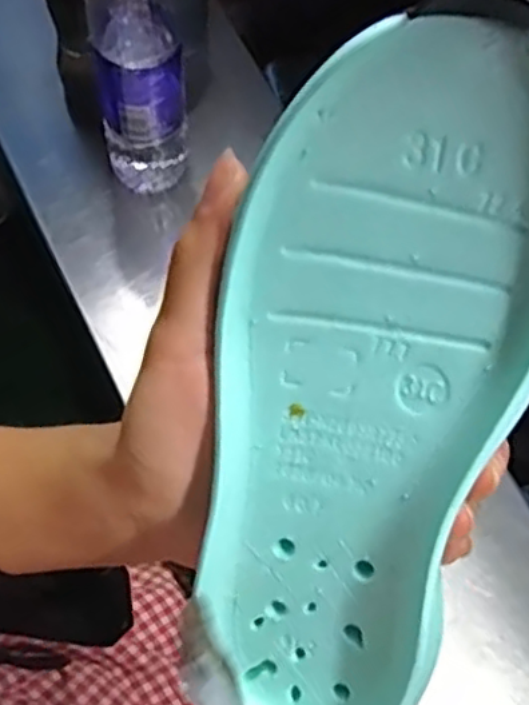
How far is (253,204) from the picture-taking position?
0.21 meters

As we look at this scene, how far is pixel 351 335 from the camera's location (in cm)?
21.9

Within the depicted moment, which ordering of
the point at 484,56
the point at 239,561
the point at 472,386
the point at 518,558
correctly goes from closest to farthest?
the point at 484,56
the point at 472,386
the point at 239,561
the point at 518,558

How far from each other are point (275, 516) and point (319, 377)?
0.147 feet

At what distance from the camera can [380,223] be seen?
0.680 ft

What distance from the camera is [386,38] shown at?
0.589ft

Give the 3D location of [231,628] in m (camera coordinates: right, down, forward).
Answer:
(-0.010, 0.088, 0.245)

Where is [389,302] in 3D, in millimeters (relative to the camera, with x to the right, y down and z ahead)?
(33, -12, 214)

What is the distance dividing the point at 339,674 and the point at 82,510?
9.7 centimetres

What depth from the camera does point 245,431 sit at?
0.754ft

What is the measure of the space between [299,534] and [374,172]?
0.342ft

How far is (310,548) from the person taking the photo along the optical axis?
0.24m

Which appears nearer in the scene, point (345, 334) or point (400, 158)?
point (400, 158)

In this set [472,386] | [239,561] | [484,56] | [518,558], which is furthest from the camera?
[518,558]

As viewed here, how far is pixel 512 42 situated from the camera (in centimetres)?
17.6

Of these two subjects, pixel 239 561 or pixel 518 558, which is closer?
pixel 239 561

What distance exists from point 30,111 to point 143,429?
1.938 feet

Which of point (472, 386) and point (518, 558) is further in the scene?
point (518, 558)

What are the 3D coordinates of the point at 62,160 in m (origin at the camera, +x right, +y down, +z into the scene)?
(-0.173, -0.159, 0.721)

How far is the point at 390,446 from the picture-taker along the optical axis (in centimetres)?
22.1

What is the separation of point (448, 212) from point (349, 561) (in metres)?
0.10

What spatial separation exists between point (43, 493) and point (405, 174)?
0.15 metres

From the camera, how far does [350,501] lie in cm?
22.8
